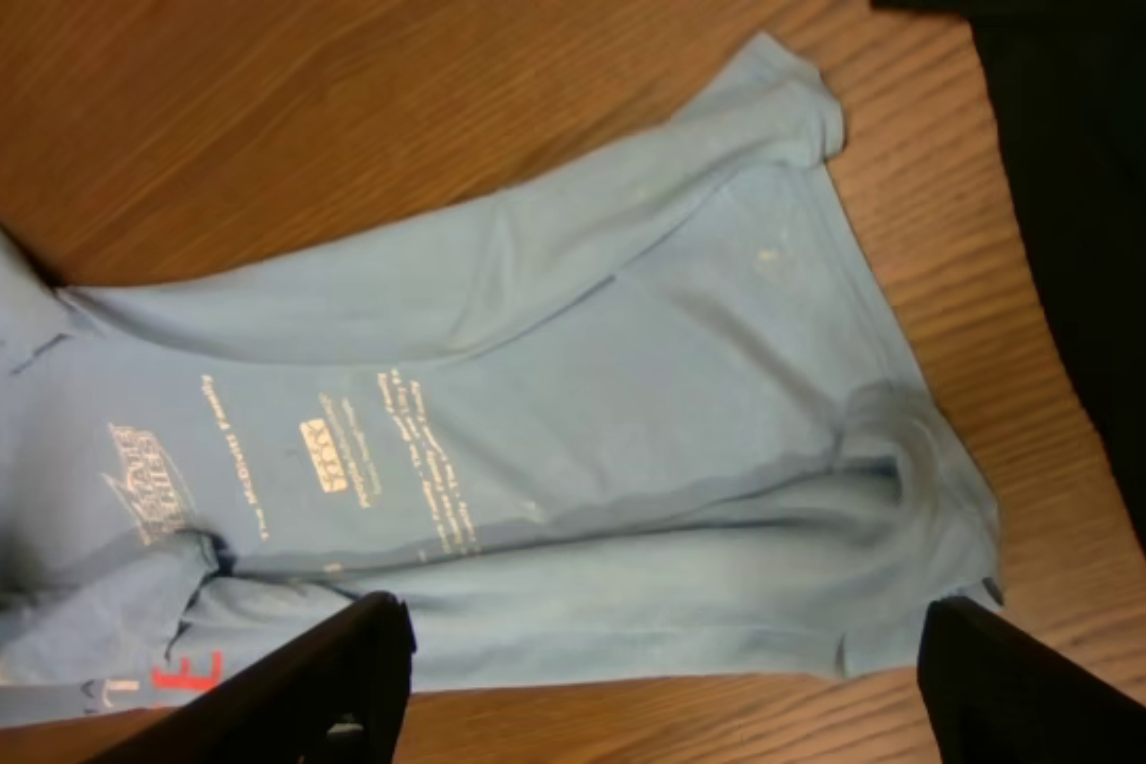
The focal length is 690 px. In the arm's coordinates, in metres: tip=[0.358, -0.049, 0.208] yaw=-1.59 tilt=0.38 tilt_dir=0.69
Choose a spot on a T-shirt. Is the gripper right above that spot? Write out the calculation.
T-shirt: pixel (546, 410)
Where the gripper would land: (793, 391)
Offset right in the picture ~ -0.120 m
Offset up in the picture ~ -0.015 m
Picture right, in the arm's axes = (cos(yaw), sin(yaw)) = (cos(-1.59), sin(-1.59)) = (-0.019, -1.000)
Picture up, in the arm's axes = (-sin(yaw), cos(yaw)) = (1.000, -0.019)
Move = offset right * picture right + offset up * picture up = -0.120 * (-0.019, -1.000) + (-0.015) * (1.000, -0.019) = (-0.013, 0.120) m
New position = tip + move = (0.358, -0.049) + (-0.013, 0.120) = (0.345, 0.071) m
Length of the move = sqrt((-0.013)**2 + 0.120**2) = 0.121 m
Lined up (within 0.02 m)? 0.121 >= 0.02, so no
